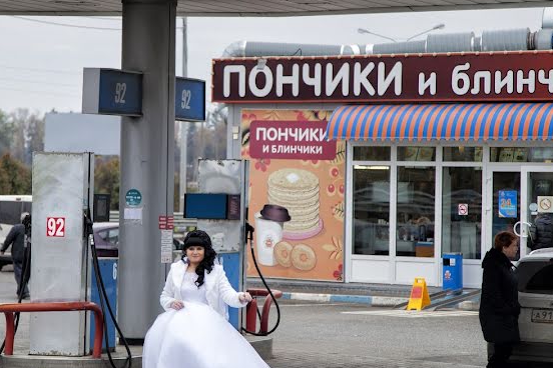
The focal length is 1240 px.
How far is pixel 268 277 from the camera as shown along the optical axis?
92.2ft

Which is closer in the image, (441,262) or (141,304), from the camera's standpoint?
(141,304)

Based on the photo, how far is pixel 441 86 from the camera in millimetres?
26505

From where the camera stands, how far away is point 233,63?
28.2 m

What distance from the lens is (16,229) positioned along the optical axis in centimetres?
2319

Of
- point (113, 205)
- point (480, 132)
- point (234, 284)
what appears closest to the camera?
point (234, 284)

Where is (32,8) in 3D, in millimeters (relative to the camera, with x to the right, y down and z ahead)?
(-3105, -2239, 15604)

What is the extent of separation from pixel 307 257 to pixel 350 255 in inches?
39.3

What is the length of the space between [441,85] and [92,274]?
565 inches

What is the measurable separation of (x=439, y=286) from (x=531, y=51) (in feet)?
17.3

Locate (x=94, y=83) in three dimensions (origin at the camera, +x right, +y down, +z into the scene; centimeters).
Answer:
(-198, -110, 1338)

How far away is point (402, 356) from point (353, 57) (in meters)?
12.3

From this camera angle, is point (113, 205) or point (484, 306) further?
point (113, 205)

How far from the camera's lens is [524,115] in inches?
992

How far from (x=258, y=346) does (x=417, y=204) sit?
41.1 ft

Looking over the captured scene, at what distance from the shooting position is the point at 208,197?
15.5 m

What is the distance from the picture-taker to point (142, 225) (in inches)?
561

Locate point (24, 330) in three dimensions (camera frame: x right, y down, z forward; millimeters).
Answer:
(-3775, 2201, 18421)

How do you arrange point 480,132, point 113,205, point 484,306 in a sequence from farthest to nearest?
1. point 113,205
2. point 480,132
3. point 484,306

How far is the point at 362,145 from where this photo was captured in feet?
89.9

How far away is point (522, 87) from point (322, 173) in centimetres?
483

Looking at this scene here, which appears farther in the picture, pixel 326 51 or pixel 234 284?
pixel 326 51

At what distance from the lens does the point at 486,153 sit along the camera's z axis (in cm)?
2620
